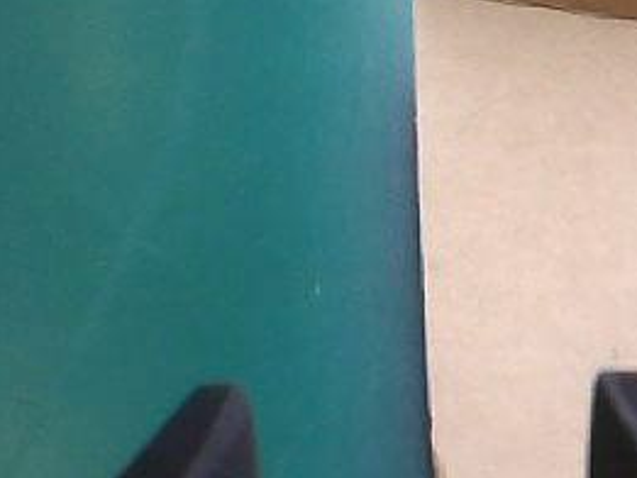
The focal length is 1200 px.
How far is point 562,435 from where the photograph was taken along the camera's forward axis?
32.0cm

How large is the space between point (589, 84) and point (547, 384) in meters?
0.13

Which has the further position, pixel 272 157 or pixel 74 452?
pixel 272 157

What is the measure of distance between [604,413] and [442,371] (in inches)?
8.98

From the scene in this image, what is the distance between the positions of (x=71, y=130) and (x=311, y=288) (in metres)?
0.12

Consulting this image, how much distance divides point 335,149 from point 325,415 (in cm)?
10.9

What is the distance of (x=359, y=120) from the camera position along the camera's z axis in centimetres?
42.1

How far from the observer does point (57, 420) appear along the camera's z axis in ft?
1.14

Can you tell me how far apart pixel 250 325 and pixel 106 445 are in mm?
53

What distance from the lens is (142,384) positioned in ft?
1.15

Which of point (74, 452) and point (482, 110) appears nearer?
point (74, 452)

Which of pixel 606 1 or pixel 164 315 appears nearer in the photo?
pixel 164 315

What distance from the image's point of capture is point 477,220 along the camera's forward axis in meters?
0.38

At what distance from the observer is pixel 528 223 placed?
37.6 centimetres

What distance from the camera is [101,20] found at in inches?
19.05

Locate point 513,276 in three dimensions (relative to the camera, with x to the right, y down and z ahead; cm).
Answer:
(5.9, 1.1, 36.1)

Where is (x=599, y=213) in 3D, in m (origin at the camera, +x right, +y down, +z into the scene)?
(0.088, -0.008, 0.375)

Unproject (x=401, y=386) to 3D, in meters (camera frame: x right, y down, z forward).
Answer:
(0.023, 0.041, 0.340)

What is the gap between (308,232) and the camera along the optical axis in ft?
1.27

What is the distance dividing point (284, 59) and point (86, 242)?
0.11 meters

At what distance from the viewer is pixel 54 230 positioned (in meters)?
0.40
